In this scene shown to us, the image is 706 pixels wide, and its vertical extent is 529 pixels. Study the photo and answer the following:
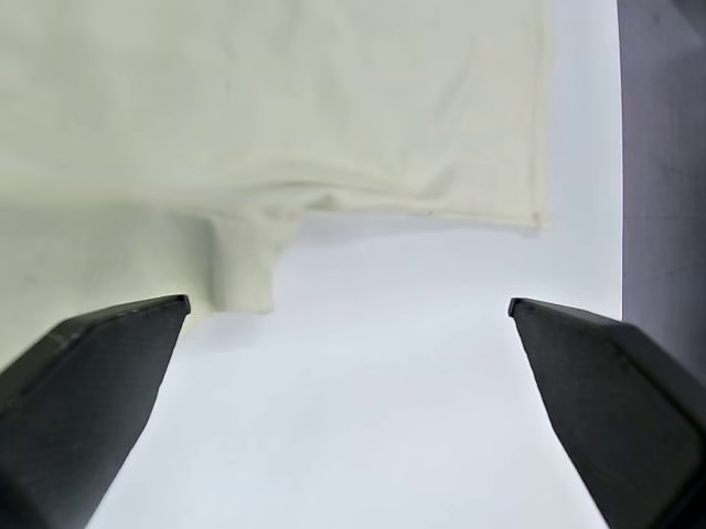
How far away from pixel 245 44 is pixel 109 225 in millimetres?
97

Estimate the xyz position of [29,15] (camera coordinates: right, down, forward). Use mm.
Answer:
(-108, -90, 106)

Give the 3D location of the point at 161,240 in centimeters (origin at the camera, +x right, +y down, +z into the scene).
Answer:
(-7.2, -1.6, 12.7)

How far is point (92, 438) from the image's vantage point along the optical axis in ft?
0.202

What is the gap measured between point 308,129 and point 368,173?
4.0cm

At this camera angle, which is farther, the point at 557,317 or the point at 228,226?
the point at 228,226

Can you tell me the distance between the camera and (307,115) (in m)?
0.163

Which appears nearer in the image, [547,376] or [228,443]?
[547,376]

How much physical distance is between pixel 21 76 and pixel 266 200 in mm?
88

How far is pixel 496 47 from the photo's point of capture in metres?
0.253

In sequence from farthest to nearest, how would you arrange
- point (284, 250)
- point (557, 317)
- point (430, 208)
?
point (430, 208) > point (284, 250) > point (557, 317)

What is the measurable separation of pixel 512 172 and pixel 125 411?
0.938 ft

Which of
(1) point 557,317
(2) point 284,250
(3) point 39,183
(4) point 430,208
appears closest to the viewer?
(1) point 557,317

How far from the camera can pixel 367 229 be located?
0.185m

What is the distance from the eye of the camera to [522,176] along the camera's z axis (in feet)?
0.898

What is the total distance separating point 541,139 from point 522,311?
10.26 inches

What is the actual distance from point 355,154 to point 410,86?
0.065 meters

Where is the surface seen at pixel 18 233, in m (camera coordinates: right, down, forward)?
(-0.107, -0.016, 0.106)

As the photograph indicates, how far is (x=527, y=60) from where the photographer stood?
0.907 ft

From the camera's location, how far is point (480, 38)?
0.793ft

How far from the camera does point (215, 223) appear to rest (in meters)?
0.137

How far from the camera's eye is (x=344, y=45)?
6.94 inches

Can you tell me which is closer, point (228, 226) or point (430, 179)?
point (228, 226)
